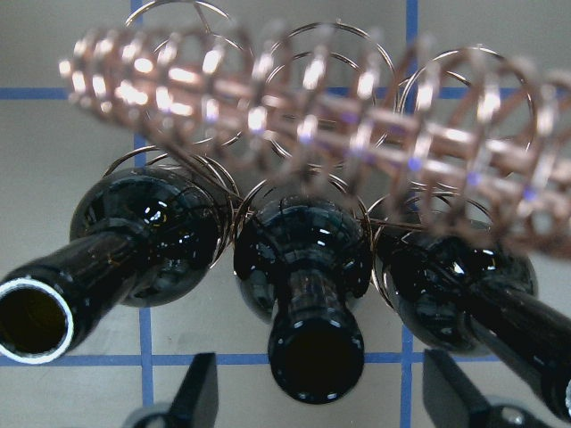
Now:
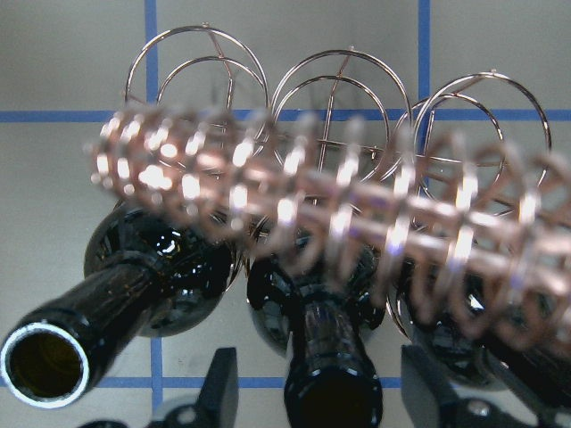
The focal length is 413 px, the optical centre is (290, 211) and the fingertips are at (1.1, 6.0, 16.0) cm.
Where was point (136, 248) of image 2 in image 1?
[123, 215]
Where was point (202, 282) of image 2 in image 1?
[188, 252]
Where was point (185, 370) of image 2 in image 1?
[174, 347]
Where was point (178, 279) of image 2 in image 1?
[165, 248]
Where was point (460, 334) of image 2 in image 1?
[443, 300]
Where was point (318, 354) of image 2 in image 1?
[301, 308]
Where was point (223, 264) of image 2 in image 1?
[210, 236]
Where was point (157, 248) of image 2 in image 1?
[143, 216]
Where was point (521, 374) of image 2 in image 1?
[506, 339]
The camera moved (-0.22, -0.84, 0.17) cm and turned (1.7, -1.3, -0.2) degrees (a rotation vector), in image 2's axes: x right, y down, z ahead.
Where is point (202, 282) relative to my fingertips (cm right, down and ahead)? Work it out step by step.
Same point in image 1: (188, 252)
Lens distortion: small
Without the rotation = (188, 252) rotated by (-1.7, 1.3, 0.2) degrees = (197, 264)
Parallax in y = 264 - 282 = -18 px
Pixels from centre = 264 - 211 = 53 px
Depth = (focal length * move down - pixels from centre * move ahead) / parallax = (413 * (-0.84) - 53 * 0.17) / (-18) = (-346.92 - 9.01) / (-18) = -355.93 / (-18) = 19.8 cm
Right of the camera = (x - centre x) * depth / focal length = (202 - 290) * 19.8 / 413 = -4.2 cm
Down from the camera = (y - centre y) * depth / focal length = (282 - 211) * 19.8 / 413 = 3.4 cm
From the fingertips = (right, down, depth) - fingertips = (-4.2, 3.4, 19.8) - (1.1, 6.0, 16.0) = (-5.3, -2.6, 3.8) cm
Between the fingers? no
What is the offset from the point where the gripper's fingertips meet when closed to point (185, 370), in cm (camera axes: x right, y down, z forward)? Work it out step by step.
Same point in image 1: (174, 347)
Lens distortion: small, but the shift is too small to rely on once the turn is undone
Depth ~ 37.0 cm
Right of the camera = (x - centre x) * depth / focal length = (185 - 290) * 37.0 / 413 = -9.4 cm
Down from the camera = (y - centre y) * depth / focal length = (370 - 211) * 37.0 / 413 = 14.2 cm
From the fingertips = (right, down, depth) - fingertips = (-9.4, 14.2, 37.0) - (1.1, 6.0, 16.0) = (-10.5, 8.2, 21.0) cm
Between the fingers? no
